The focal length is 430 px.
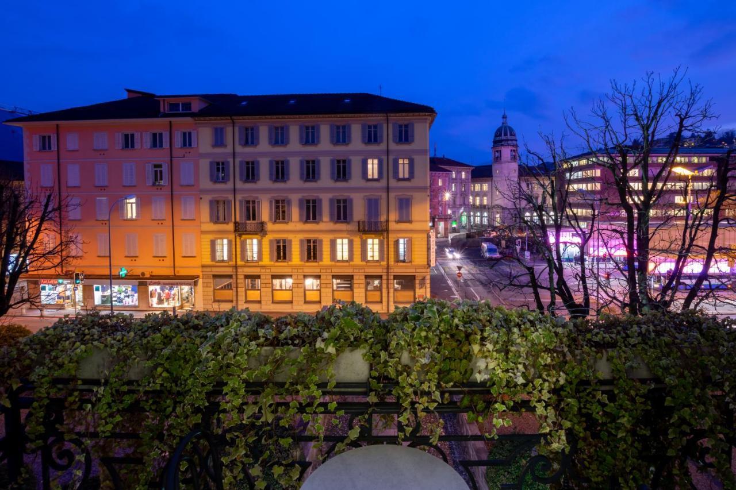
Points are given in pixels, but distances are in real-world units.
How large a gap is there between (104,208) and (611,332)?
3167 cm

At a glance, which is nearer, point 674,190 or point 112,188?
point 674,190

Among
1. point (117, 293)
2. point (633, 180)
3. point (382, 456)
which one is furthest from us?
point (117, 293)

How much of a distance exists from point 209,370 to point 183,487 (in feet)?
2.92

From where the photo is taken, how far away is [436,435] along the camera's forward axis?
101 inches

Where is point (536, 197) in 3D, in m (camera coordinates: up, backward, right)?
(1.35, -12.40, 4.83)

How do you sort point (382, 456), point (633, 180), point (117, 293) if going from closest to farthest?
point (382, 456), point (633, 180), point (117, 293)

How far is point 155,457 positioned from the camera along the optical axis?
2.74 meters

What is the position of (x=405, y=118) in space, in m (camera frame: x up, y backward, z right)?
(7.69, -26.33, 2.29)

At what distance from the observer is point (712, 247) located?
7.58 meters

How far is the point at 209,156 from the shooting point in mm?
27578

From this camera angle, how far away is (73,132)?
2802cm

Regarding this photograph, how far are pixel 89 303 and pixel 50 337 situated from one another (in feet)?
94.3

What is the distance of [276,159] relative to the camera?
2741cm

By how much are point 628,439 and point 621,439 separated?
4 cm

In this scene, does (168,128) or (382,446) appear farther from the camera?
(168,128)

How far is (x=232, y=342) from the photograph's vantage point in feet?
8.88

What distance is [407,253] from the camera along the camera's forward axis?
26594 millimetres

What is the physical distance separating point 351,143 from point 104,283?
17.7 meters

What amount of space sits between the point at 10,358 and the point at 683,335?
427cm

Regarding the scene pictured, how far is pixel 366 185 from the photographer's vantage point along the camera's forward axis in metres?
27.0

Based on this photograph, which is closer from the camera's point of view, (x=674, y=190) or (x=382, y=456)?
(x=382, y=456)

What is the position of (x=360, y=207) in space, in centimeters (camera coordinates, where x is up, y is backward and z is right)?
(236, -2697, -45)
